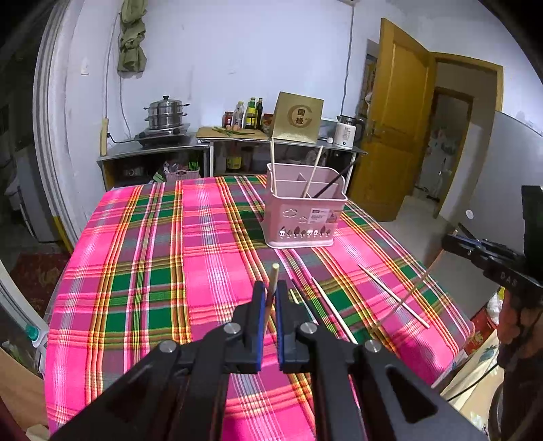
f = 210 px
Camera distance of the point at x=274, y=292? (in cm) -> 11.5
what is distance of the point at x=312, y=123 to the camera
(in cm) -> 116.8
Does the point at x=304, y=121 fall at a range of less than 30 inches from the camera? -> No.
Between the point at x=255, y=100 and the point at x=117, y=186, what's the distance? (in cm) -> 118.6
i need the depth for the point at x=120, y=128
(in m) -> 1.089
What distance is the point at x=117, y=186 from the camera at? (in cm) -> 111.2
